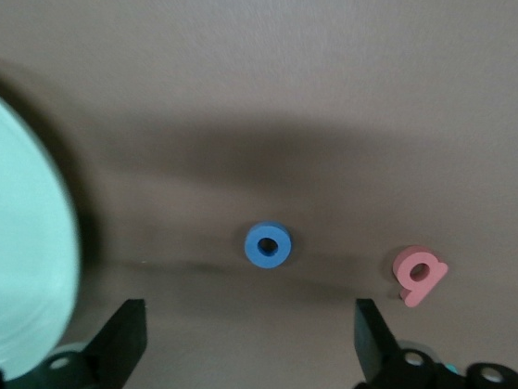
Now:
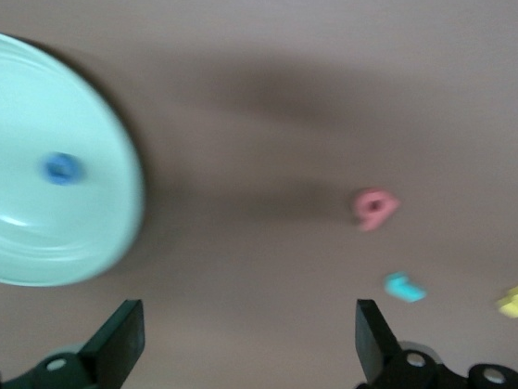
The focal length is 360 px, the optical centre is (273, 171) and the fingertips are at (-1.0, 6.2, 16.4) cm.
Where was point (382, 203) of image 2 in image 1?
[427, 268]
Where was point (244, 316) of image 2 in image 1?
out of view
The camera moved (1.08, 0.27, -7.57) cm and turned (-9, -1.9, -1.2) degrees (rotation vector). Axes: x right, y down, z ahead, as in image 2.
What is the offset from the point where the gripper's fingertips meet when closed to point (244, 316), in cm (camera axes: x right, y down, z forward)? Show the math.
Match in image 1: out of view, so can't triangulate
Depth ~ 33.3 cm
Right of the camera = (x - centre x) * depth / focal length = (244 - 273) * 33.3 / 360 = -2.7 cm
Down from the camera = (y - centre y) * depth / focal length = (316 - 171) * 33.3 / 360 = 13.4 cm
From the fingertips = (right, down, depth) - fingertips = (-2.7, 13.4, 33.3) - (-1.0, 6.2, 16.4) = (-1.7, 7.2, 16.9) cm
Between the fingers? no
